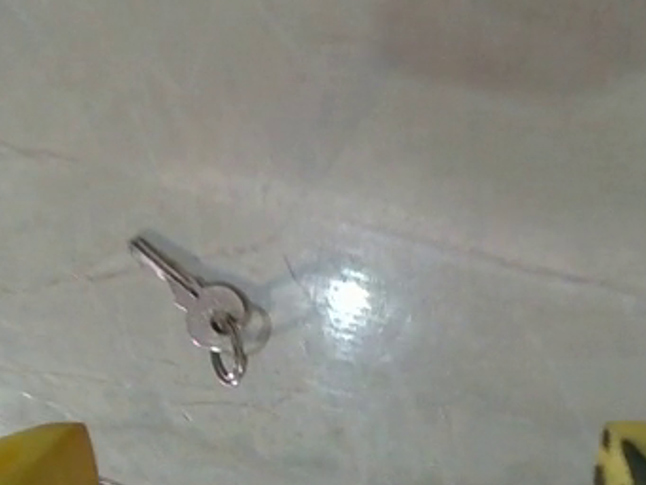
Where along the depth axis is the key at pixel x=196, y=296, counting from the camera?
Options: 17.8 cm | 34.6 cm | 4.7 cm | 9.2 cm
17.8 cm
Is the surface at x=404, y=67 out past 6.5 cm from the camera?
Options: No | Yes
Yes
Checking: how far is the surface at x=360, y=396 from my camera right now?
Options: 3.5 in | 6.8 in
6.8 in
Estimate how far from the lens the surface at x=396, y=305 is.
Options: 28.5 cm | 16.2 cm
16.2 cm
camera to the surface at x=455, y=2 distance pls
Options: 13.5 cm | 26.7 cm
13.5 cm
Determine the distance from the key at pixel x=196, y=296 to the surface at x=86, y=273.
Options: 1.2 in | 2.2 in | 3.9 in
1.2 in
